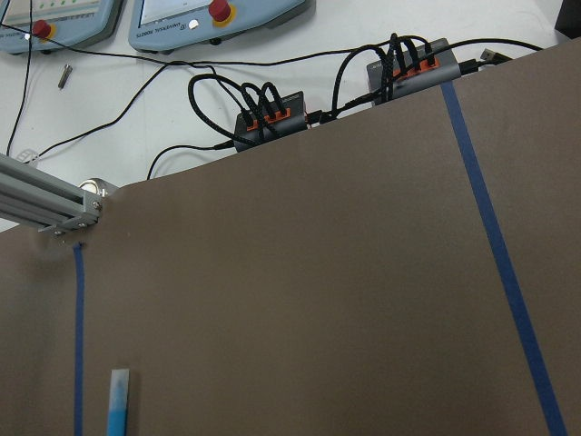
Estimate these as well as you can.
**Question:** Is point (68,257) more distant from the camera than 1 metre? (Y/N)
**Answer:** N.

**Question:** Estimate the distance from the camera to point (157,88). A rough figure will do.
**Answer:** 0.64 metres.

**Question:** From this vantage point, how far off is point (312,360)? A rough figure will do.
**Answer:** 0.34 metres.

**Question:** So how far away from us is point (517,372) in this picture? A rough figure will do.
**Answer:** 0.29 metres.

**Question:** How far back from the lens is point (93,131)? A rough figure will do.
**Answer:** 0.66 metres.

